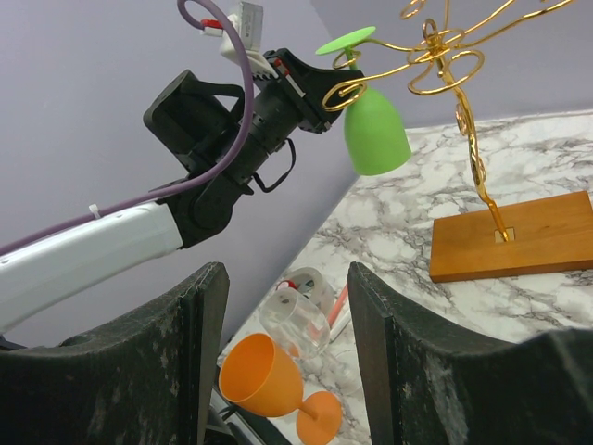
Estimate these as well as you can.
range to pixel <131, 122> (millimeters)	617
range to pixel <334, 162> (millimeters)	898
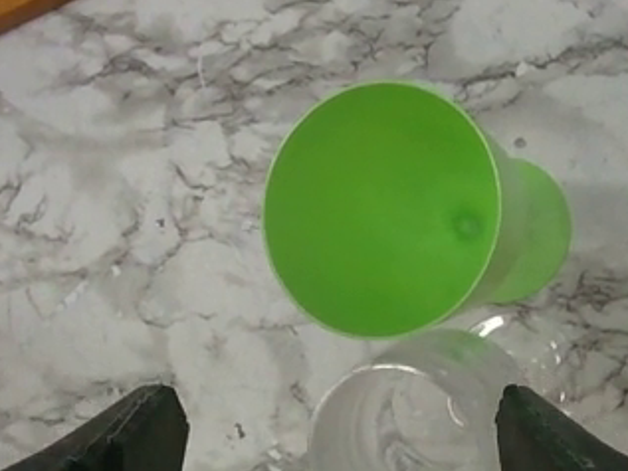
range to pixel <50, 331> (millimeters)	530
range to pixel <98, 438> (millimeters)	111
